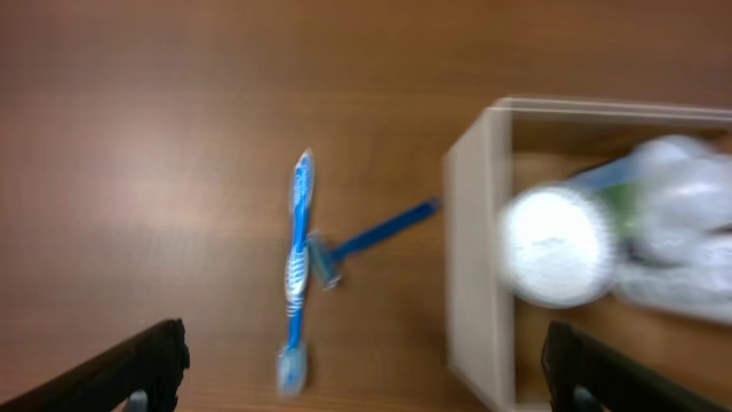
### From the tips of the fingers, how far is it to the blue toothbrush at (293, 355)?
I estimate 22.4 cm.

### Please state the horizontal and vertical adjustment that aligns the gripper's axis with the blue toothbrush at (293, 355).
Move 5.9 cm to the left and 16.3 cm down.

